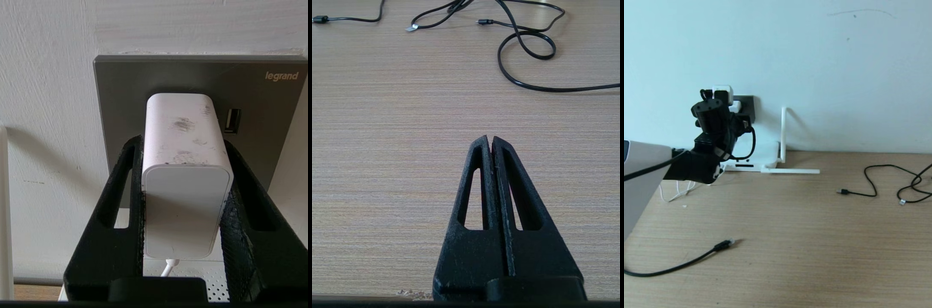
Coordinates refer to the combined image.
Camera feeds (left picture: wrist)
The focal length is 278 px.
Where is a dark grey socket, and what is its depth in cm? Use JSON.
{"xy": [265, 128], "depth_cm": 13.0}
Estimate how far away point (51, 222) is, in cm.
19.9
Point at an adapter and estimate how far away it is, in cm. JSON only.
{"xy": [185, 179], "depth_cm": 9.2}
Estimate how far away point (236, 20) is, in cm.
10.8
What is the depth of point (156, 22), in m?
0.111
